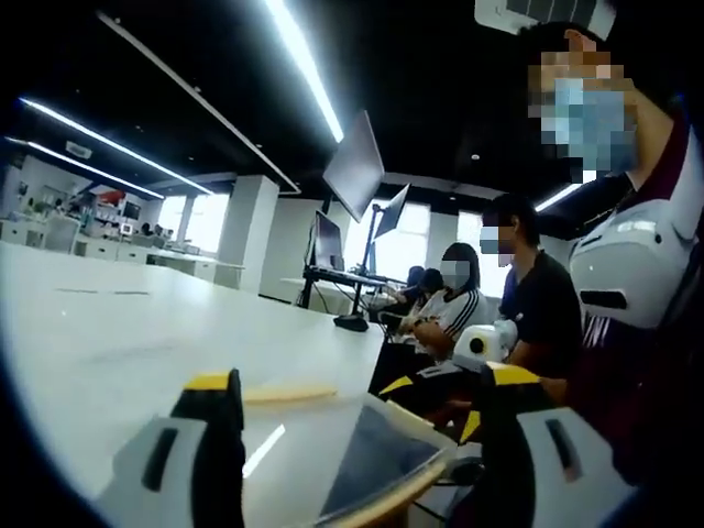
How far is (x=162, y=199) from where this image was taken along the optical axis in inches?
192.59

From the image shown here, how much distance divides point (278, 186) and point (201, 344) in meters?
5.028

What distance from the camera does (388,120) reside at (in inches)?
98.84

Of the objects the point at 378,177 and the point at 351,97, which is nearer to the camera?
the point at 378,177

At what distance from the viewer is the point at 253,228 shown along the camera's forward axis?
4.076 meters

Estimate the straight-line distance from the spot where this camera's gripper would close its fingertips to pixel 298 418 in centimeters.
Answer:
11.4

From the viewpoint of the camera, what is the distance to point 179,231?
4.916 meters

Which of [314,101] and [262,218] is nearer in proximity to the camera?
[314,101]

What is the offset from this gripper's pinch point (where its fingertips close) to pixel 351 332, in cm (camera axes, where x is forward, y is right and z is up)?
(43.7, -1.1, -12.4)

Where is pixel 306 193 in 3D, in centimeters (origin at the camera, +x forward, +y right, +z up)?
(516.9, -118.3, 162.5)

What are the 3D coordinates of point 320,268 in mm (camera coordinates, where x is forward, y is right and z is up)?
(871, -137, -24)

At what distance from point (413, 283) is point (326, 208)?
161.9 cm

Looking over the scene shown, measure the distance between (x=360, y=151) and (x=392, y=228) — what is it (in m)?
0.713

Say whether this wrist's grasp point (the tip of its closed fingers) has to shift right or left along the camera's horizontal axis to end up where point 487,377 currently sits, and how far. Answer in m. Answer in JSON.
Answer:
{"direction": "right", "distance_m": 0.064}

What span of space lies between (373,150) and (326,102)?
4.961 feet

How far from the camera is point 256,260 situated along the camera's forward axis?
431.0cm

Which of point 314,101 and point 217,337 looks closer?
point 217,337

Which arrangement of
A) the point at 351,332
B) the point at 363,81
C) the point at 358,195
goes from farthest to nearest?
the point at 363,81
the point at 358,195
the point at 351,332

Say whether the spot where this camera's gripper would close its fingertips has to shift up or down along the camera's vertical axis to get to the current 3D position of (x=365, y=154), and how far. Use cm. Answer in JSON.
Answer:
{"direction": "up", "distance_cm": 53.9}

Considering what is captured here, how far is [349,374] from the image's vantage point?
0.989 feet

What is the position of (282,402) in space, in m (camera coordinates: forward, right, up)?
(0.178, -0.069, -0.128)

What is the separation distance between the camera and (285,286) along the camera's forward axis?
4.913 meters

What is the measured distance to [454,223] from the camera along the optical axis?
4.721 meters

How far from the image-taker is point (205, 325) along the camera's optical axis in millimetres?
354

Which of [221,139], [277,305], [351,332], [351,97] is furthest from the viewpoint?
[221,139]

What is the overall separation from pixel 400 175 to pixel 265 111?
2.507m

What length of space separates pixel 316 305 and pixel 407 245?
270.7cm
